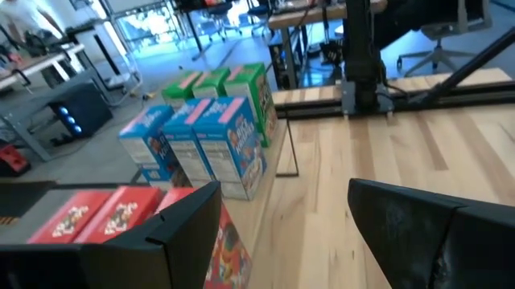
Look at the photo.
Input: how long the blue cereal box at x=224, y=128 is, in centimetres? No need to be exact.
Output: About 14 cm.
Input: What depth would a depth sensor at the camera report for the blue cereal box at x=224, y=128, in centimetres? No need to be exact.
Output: About 28 cm.
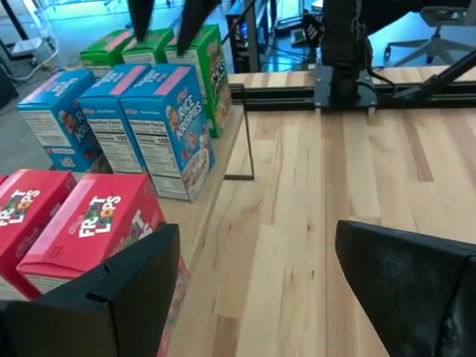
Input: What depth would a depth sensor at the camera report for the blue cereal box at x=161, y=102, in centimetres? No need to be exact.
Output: About 26 cm.
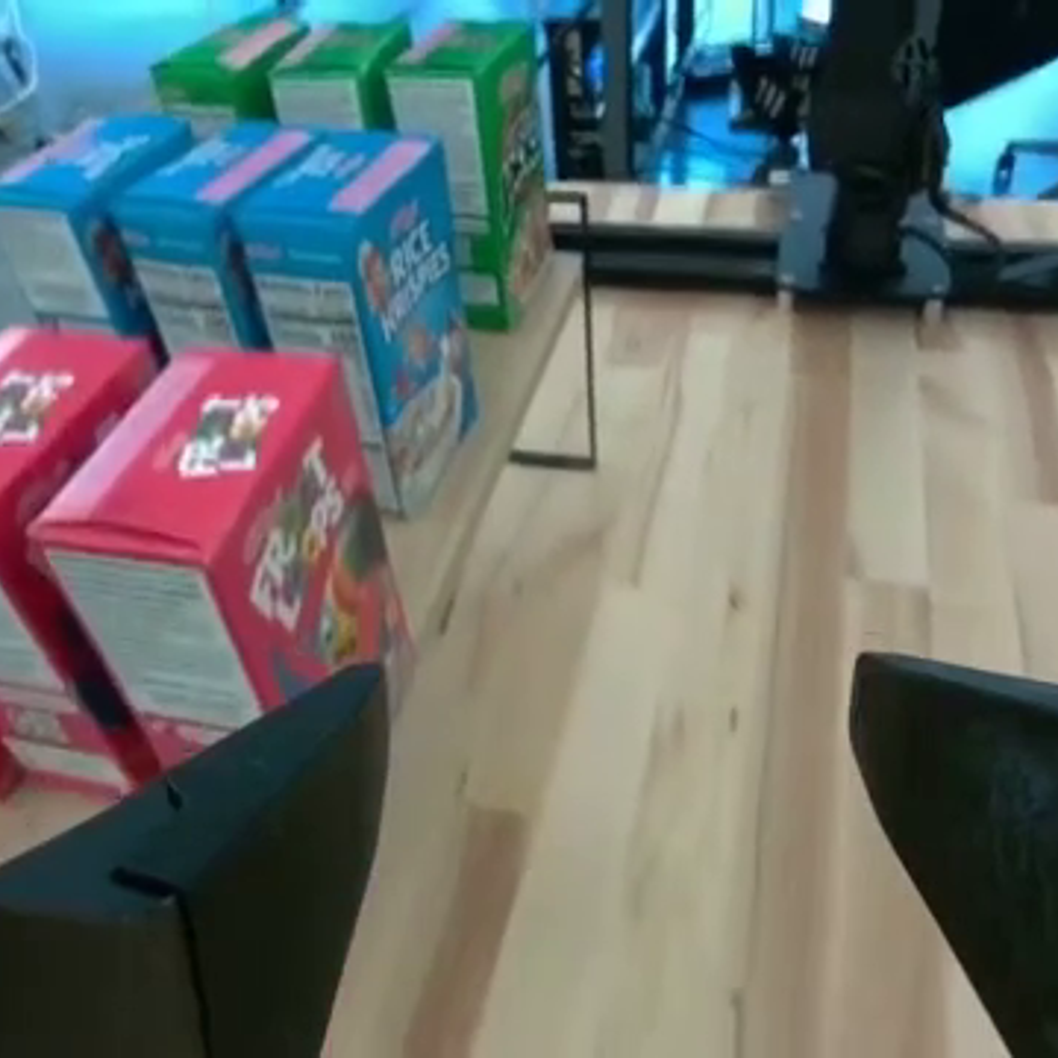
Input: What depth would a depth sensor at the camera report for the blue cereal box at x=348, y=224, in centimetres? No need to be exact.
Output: About 29 cm.
